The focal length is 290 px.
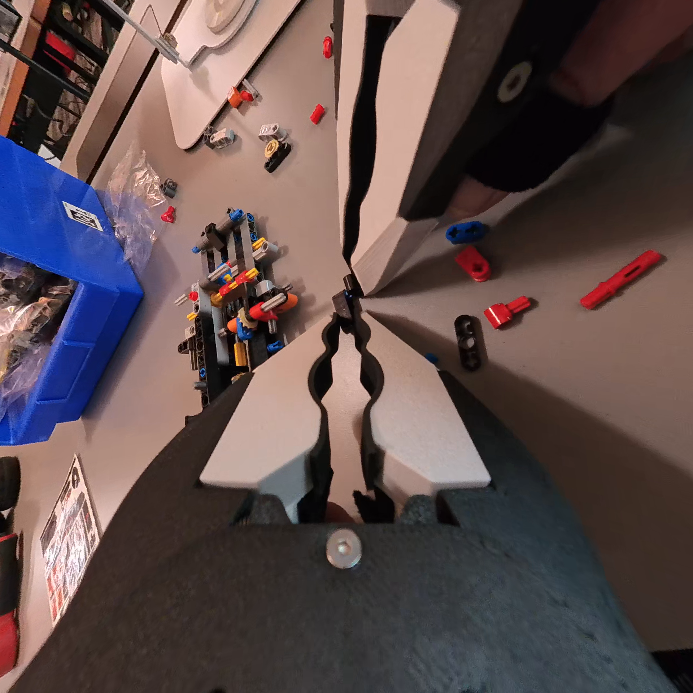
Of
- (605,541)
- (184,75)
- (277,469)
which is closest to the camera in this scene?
(277,469)

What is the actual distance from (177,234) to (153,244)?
0.145ft

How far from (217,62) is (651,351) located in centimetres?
36.8

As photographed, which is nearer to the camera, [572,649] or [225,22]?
[572,649]

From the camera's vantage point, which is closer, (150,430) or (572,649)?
(572,649)

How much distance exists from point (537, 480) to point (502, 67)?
79 mm

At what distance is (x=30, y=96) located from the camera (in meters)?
1.177

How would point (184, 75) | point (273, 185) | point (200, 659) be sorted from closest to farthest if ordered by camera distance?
point (200, 659) < point (273, 185) < point (184, 75)

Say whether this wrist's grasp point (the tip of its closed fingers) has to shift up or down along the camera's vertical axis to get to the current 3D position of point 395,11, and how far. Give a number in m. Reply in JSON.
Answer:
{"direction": "up", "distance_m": 0.072}

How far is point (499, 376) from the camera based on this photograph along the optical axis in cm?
11.6

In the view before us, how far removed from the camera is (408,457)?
0.223 ft

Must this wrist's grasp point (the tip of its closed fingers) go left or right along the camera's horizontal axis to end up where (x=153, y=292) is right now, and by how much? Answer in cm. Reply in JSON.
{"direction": "left", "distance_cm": 18.7}

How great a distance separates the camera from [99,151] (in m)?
0.415

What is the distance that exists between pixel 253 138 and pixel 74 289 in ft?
0.696

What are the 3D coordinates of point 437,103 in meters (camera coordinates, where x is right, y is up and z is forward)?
(0.019, 0.050, 0.060)

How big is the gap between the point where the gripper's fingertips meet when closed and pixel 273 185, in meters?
0.122

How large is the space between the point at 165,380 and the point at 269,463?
0.228m

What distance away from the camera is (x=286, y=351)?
0.345ft

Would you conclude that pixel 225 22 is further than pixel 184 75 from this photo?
No

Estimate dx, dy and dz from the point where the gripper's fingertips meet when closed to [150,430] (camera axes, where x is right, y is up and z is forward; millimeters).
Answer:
(-171, -89, 102)

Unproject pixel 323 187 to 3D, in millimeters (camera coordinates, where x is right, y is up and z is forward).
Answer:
(-14, 97, 178)

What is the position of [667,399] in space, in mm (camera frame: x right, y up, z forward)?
(100, -16, 90)

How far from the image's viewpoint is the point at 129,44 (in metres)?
0.398

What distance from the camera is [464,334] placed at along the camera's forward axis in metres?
0.121

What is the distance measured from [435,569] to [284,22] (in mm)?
327

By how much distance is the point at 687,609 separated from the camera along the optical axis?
83mm

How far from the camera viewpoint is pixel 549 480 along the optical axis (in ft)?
0.208
